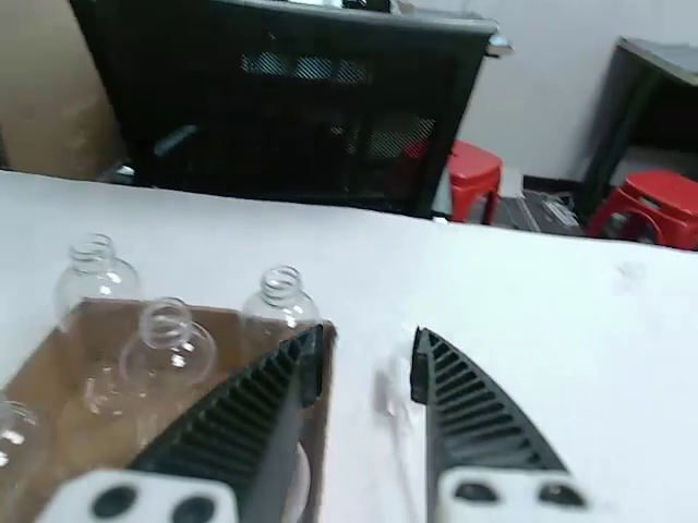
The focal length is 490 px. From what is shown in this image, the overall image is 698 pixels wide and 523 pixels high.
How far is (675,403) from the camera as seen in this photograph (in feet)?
1.248

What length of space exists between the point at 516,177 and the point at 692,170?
64.5 centimetres

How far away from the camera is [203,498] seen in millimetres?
75

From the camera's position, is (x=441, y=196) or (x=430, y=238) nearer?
(x=430, y=238)

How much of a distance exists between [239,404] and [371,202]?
588 mm

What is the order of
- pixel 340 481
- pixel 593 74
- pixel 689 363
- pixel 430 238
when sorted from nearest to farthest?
pixel 340 481 < pixel 689 363 < pixel 430 238 < pixel 593 74

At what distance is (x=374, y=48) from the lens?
54.9cm

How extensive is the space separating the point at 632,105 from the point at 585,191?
367 mm

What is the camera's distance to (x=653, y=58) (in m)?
1.619

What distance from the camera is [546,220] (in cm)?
196.7

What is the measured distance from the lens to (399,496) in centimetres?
30.1

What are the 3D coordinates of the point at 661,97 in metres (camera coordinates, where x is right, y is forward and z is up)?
(1.143, 1.779, 0.566)

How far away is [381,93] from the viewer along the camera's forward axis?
1.929 feet

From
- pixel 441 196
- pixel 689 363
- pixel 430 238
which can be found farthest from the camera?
pixel 441 196

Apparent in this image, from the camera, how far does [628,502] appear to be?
1.018ft

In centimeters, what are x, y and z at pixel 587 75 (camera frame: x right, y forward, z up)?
(92.8, 188.9, 68.2)

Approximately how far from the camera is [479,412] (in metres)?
0.097

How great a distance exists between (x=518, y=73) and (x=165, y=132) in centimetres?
165.0

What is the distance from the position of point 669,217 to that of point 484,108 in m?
0.817

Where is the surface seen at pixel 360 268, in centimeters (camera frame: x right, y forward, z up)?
(1.8, 49.0, -1.3)

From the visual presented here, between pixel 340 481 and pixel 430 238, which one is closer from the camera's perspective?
pixel 340 481

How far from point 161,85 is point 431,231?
1.223ft

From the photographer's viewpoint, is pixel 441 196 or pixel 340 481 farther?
pixel 441 196
